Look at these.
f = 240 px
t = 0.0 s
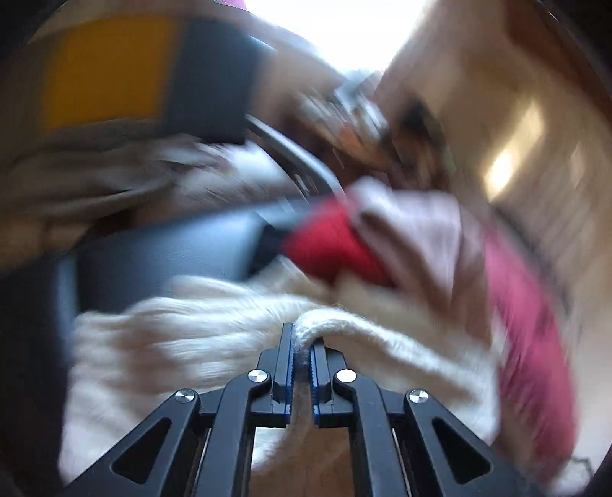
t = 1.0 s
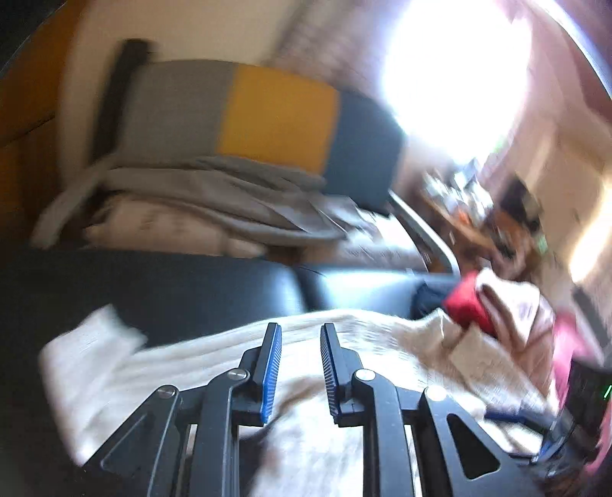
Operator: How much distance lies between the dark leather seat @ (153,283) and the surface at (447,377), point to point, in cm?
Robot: 44.7
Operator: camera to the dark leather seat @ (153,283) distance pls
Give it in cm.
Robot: 28.1
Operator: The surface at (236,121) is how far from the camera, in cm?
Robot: 66.9
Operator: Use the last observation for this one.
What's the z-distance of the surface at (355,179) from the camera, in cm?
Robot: 89.3
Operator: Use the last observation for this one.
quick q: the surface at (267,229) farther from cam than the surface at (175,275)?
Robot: yes
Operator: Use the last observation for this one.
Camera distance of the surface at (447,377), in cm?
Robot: 27.1
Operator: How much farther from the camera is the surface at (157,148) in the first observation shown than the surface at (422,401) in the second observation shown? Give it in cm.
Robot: 42.8
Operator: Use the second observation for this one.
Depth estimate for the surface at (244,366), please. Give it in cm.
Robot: 8.4
